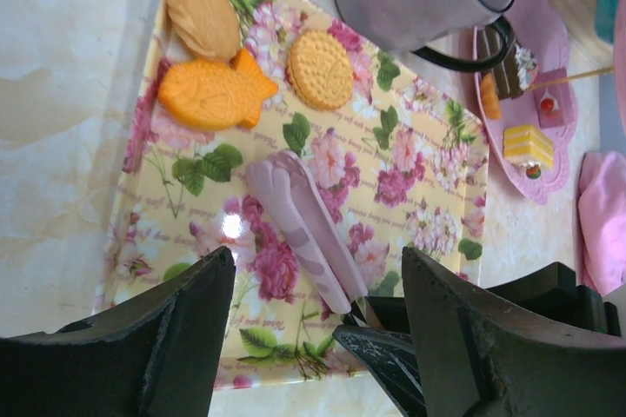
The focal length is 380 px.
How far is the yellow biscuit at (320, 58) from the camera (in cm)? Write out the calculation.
Physical span ≈ 4.8 cm
Endpoints: (320, 30), (320, 109)
Span in the image = 109 − 30 = 79 px
Distance = focal length × physical span / span in the image = 380 × 4.8 / 79 = 23.1 cm
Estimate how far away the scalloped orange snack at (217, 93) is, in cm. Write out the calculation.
Physical span ≈ 3.2 cm
Endpoints: (210, 61), (226, 127)
Span in the image = √((226 − 210)² + (127 − 61)²) = 68 px
Distance = focal length × physical span / span in the image = 380 × 3.2 / 68 = 17.9 cm
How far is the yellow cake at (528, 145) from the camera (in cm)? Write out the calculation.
Physical span ≈ 4.4 cm
Endpoints: (528, 124), (528, 167)
Span in the image = 167 − 124 = 43 px
Distance = focal length × physical span / span in the image = 380 × 4.4 / 43 = 38.9 cm
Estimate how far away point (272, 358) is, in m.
0.210
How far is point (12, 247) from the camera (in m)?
0.142
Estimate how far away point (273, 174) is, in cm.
19.2
